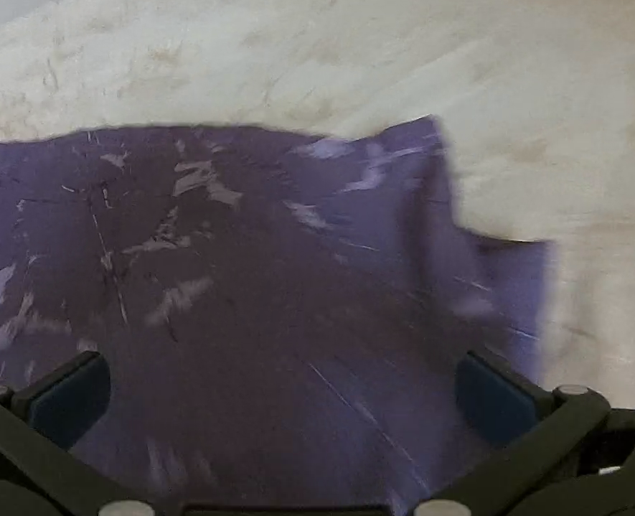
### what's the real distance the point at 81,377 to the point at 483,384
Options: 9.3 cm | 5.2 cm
9.3 cm

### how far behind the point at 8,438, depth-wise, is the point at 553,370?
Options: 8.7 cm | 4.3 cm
8.7 cm

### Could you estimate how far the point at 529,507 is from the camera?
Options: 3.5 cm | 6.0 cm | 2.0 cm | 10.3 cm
6.0 cm

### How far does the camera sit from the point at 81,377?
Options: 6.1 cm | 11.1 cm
11.1 cm

